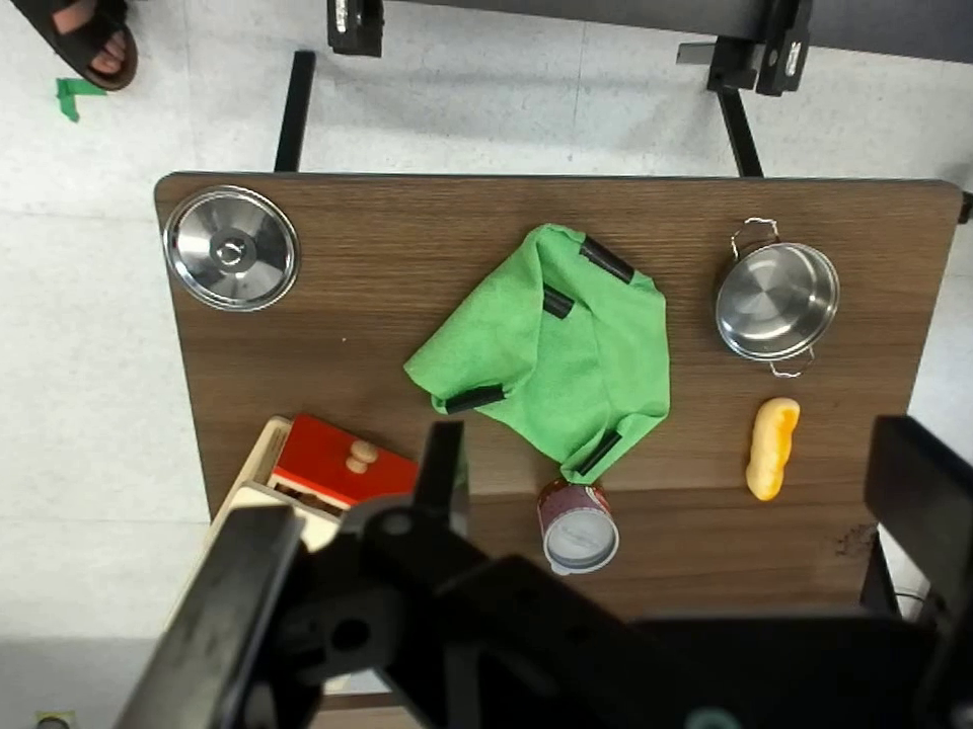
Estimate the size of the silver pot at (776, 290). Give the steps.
Real size ≈ 10.1 cm
Edge pixels: (745, 357), (797, 244)
Size in the image = √((797 − 745)² + (357 − 244)²) = 124 px
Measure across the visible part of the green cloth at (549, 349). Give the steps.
Real size ≈ 19.5 cm
Edge pixels: (479, 284), (643, 436)
Size in the image = √((643 − 479)² + (436 − 284)²) = 224 px
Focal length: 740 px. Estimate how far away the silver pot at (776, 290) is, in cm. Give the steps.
Depth = focal length × real size ÷ size in the image = 740 × 10.1 ÷ 124 = 60.3 cm
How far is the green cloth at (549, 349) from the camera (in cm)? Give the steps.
Depth = focal length × real size ÷ size in the image = 740 × 19.5 ÷ 224 = 64.4 cm
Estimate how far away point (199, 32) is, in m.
1.180
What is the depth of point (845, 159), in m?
1.379
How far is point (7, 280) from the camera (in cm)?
132.1
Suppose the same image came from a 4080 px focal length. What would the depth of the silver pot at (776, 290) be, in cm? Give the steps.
Depth = focal length × real size ÷ size in the image = 4080 × 10.1 ÷ 124 = 332.3 cm
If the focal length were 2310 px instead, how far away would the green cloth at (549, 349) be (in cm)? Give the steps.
Depth = focal length × real size ÷ size in the image = 2310 × 19.5 ÷ 224 = 201.1 cm
